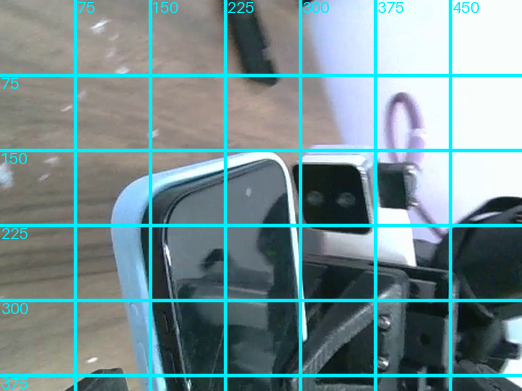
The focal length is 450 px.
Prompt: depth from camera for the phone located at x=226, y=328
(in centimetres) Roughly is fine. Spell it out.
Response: fourteen centimetres

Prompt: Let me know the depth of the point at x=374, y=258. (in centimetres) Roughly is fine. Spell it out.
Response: twenty-four centimetres

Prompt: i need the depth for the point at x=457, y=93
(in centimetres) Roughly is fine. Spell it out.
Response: seventy-seven centimetres

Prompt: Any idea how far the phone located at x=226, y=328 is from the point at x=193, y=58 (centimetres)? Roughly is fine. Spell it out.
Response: forty-seven centimetres

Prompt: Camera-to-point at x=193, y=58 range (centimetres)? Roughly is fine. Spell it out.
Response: fifty-six centimetres

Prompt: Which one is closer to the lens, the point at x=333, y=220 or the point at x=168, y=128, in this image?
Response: the point at x=333, y=220

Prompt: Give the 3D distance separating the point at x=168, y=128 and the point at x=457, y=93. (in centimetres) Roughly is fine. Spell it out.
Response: fifty-four centimetres

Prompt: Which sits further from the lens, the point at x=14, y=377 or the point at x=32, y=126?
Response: the point at x=32, y=126

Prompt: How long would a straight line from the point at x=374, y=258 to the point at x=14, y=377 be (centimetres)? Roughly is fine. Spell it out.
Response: twenty-four centimetres

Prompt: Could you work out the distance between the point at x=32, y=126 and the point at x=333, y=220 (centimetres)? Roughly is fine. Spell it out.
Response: twenty-five centimetres

